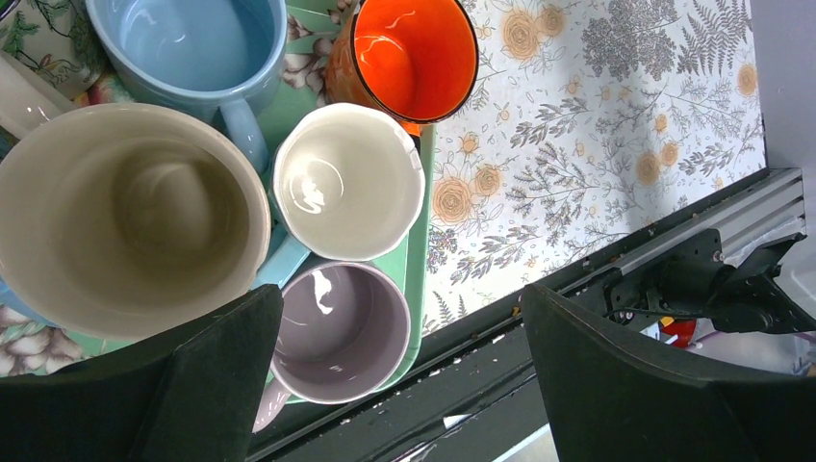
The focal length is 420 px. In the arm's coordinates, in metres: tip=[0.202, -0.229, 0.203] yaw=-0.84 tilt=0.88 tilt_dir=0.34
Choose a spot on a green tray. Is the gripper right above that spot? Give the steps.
Green tray: pixel (38, 346)
Spot straight below the gripper: (344, 260)
Gap right in the picture ≈ -0.168 m
Gap up in the picture ≈ -0.060 m
Picture right, in the arm's axes = (cos(yaw), sin(yaw)) = (cos(-0.84), sin(-0.84)) = (0.667, -0.745)
Picture up, in the arm's axes = (-sin(yaw), cos(yaw)) = (0.745, 0.667)
Move = gap right · picture right + gap up · picture up = -0.168 · (0.667, -0.745) + (-0.060) · (0.745, 0.667) = (-0.157, 0.085) m
Target = tip + move = (0.202, -0.229) + (-0.157, 0.085) = (0.045, -0.144) m
Length of the move = √((-0.157)² + 0.085²) = 0.179 m
Lined up (within 0.02 m)? 0.179 ≥ 0.02, so no
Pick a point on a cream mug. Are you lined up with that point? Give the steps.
Cream mug: pixel (83, 271)
Spot straight below the gripper: (344, 260)
Gap right in the picture ≈ -0.112 m
Gap up in the picture ≈ 0.002 m
Picture right, in the arm's axes = (cos(yaw), sin(yaw)) = (cos(-0.84), sin(-0.84)) = (0.667, -0.745)
Picture up, in the arm's axes = (-sin(yaw), cos(yaw)) = (0.745, 0.667)
Move = gap right · picture right + gap up · picture up = -0.112 · (0.667, -0.745) + 0.002 · (0.745, 0.667) = (-0.073, 0.085) m
Target = tip + move = (0.202, -0.229) + (-0.073, 0.085) = (0.129, -0.144) m
Length of the move = √((-0.073)² + 0.085²) = 0.112 m
Lined up (within 0.02 m)? 0.112 ≥ 0.02, so no
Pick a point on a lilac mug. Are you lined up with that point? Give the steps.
Lilac mug: pixel (344, 334)
Spot straight below the gripper: (344, 260)
Gap right in the picture ≈ 0.027 m
Gap up in the picture ≈ -0.074 m
Picture right, in the arm's axes = (cos(yaw), sin(yaw)) = (cos(-0.84), sin(-0.84)) = (0.667, -0.745)
Picture up, in the arm's axes = (-sin(yaw), cos(yaw)) = (0.745, 0.667)
Move = gap right · picture right + gap up · picture up = 0.027 · (0.667, -0.745) + (-0.074) · (0.745, 0.667) = (-0.037, -0.069) m
Target = tip + move = (0.202, -0.229) + (-0.037, -0.069) = (0.165, -0.298) m
Length of the move = √((-0.037)² + (-0.069)²) = 0.078 m
Lined up (within 0.02 m)? 0.078 ≥ 0.02, so no
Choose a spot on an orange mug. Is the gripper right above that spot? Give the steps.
Orange mug: pixel (403, 58)
Spot straight below the gripper: (344, 260)
Gap right in the picture ≈ 0.079 m
Gap up in the picture ≈ 0.147 m
Picture right, in the arm's axes = (cos(yaw), sin(yaw)) = (cos(-0.84), sin(-0.84)) = (0.667, -0.745)
Picture up, in the arm's axes = (-sin(yaw), cos(yaw)) = (0.745, 0.667)
Move = gap right · picture right + gap up · picture up = 0.079 · (0.667, -0.745) + 0.147 · (0.745, 0.667) = (0.162, 0.039) m
Target = tip + move = (0.202, -0.229) + (0.162, 0.039) = (0.364, -0.190) m
Length of the move = √(0.162² + 0.039²) = 0.167 m
Lined up (within 0.02 m)? 0.167 ≥ 0.02, so no
